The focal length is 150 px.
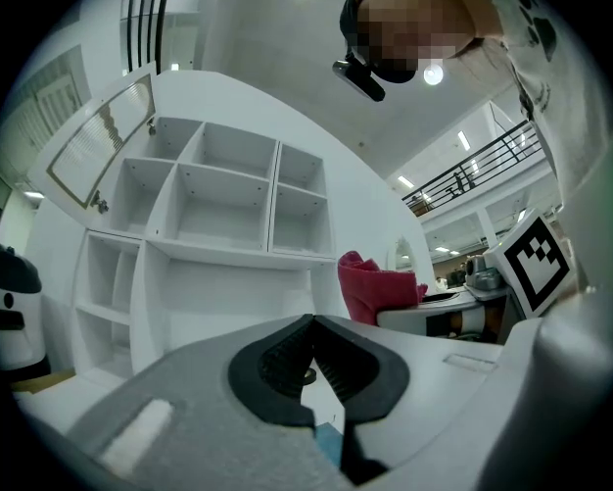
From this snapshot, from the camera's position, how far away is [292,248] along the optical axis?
81.4 centimetres

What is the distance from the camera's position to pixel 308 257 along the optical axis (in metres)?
0.57

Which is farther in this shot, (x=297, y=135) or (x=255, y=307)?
(x=297, y=135)

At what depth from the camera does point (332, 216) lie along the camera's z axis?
69.0cm

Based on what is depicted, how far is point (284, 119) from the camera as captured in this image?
3.925 feet

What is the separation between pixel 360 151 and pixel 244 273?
547.6 cm

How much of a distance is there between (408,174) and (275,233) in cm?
621.9

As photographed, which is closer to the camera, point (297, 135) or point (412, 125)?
point (297, 135)

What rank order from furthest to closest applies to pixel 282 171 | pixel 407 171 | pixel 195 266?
pixel 407 171 > pixel 282 171 > pixel 195 266

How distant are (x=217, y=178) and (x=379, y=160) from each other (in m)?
5.69

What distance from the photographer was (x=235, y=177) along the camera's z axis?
55.2 cm

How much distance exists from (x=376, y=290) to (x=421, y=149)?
612.7 cm

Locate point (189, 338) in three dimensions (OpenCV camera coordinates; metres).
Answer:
(-0.505, 0.400, 0.480)

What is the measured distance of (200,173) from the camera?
50.3 cm

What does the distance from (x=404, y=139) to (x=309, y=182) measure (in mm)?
5120

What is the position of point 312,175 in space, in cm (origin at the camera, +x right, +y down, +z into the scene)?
(4.0, -45.4, 90.8)

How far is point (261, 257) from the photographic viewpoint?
51.2 cm

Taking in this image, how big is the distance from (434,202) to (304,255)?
4.62m

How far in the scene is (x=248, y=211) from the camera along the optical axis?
760 mm

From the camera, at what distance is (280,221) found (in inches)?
32.48

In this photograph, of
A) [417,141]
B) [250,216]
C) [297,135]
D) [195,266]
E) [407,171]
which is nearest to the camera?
[195,266]

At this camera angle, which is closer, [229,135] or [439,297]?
[439,297]

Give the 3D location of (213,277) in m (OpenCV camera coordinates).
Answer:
(-0.422, 0.148, 0.607)
